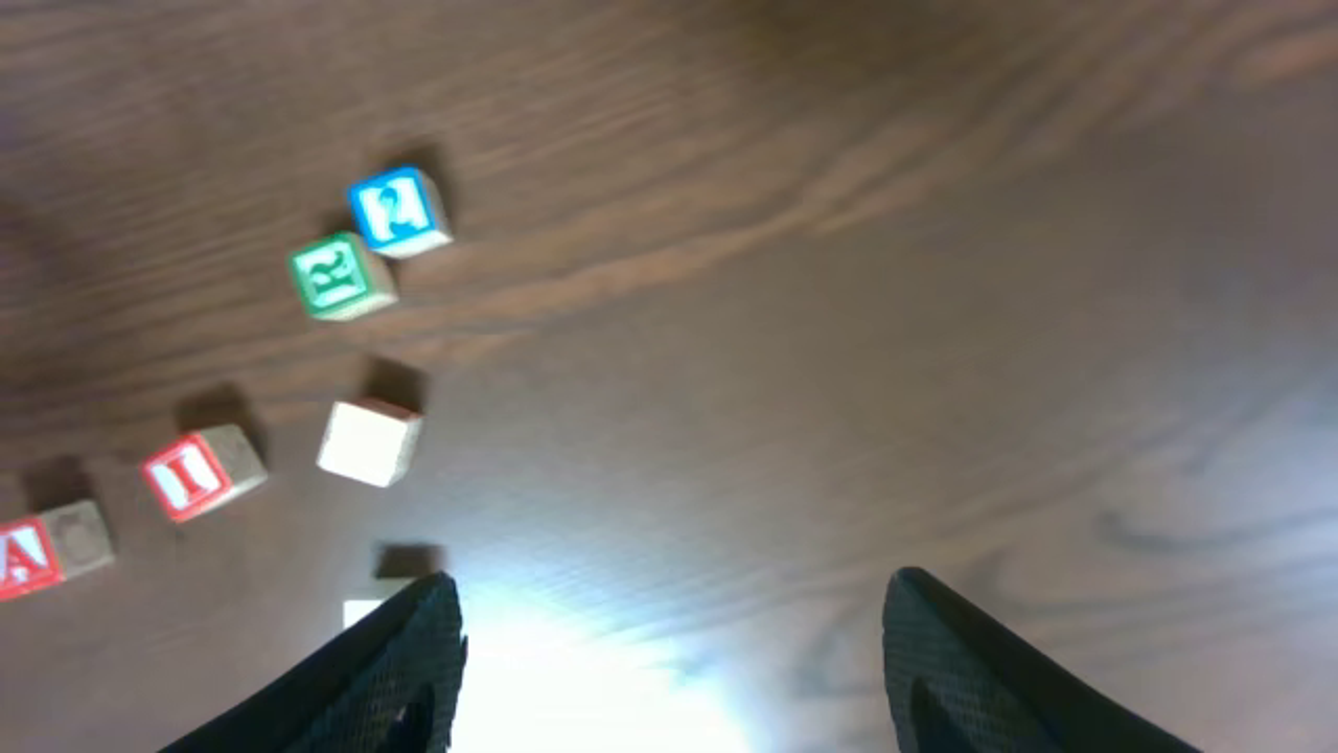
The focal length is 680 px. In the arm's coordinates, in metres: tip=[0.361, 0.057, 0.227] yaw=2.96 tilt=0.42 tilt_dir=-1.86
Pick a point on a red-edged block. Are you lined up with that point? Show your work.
Red-edged block: pixel (189, 480)
Going straight down, the gripper lands at: (641, 440)
Gap right in the picture ≈ -0.197 m
Gap up in the picture ≈ -0.014 m
Picture right, in the arm's axes = (cos(yaw), sin(yaw)) = (cos(2.96), sin(2.96)) = (-0.984, 0.181)
Picture up, in the arm's axes = (-sin(yaw), cos(yaw)) = (-0.181, -0.984)
Move = gap right × picture right + gap up × picture up = -0.197 × (-0.984, 0.181) + (-0.014) × (-0.181, -0.984) = (0.196, -0.022) m
New position = tip + move = (0.361, 0.057) + (0.196, -0.022) = (0.557, 0.035) m
Distance to move = √(0.196² + (-0.022)²) = 0.197 m
Lined up (within 0.02 m)? 0.197 ≥ 0.02, so no
